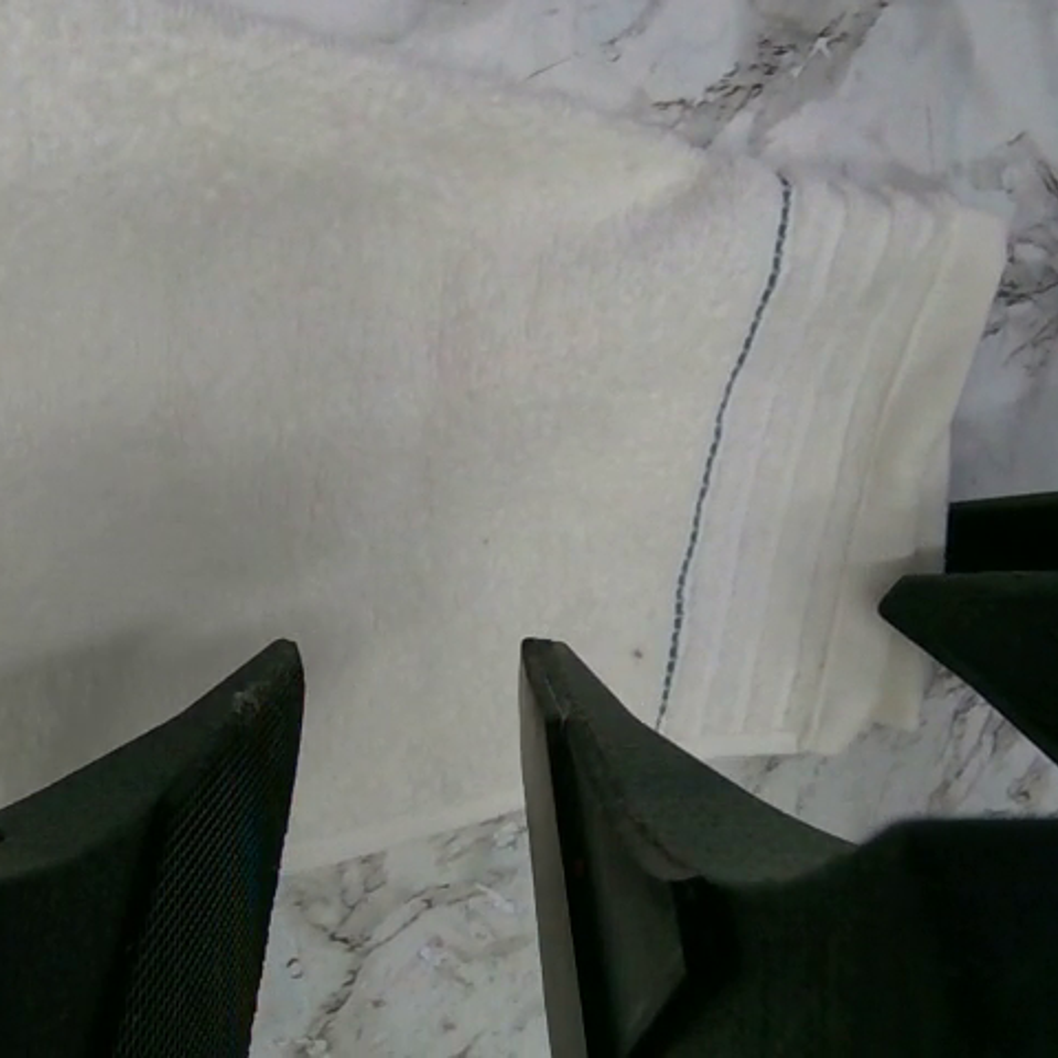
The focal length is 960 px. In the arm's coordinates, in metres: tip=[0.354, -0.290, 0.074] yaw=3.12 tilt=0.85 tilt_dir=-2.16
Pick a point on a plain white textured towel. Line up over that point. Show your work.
Plain white textured towel: at (146, 336)
Where the gripper would land: (297, 599)
Offset right in the image ≈ -0.026 m
Offset up in the image ≈ 0.049 m
Image right, in the arm's axes = (cos(yaw), sin(yaw)) = (cos(3.12), sin(3.12)) = (-1.000, 0.022)
Image up, in the arm's axes = (-sin(yaw), cos(yaw)) = (-0.022, -1.000)
Move = offset right * image right + offset up * image up = -0.026 * (-1.000, 0.022) + 0.049 * (-0.022, -1.000) = (0.025, -0.050) m
Goal = tip + move = (0.354, -0.290) + (0.025, -0.050) = (0.379, -0.340) m
Length of the move = sqrt(0.025^2 + (-0.050)^2) = 0.056 m
Lined up before moving (within 0.02 m)? 0.056 >= 0.02, so no
